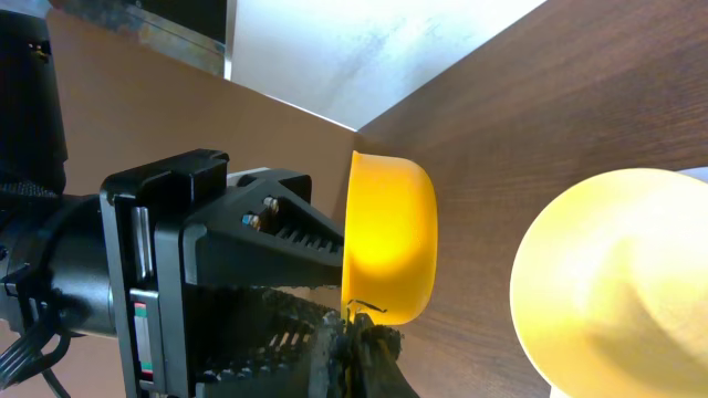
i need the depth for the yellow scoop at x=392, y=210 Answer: 10.7 cm.
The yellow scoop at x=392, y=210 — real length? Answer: 5.2 cm.
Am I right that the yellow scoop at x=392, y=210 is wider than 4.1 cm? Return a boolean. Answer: False
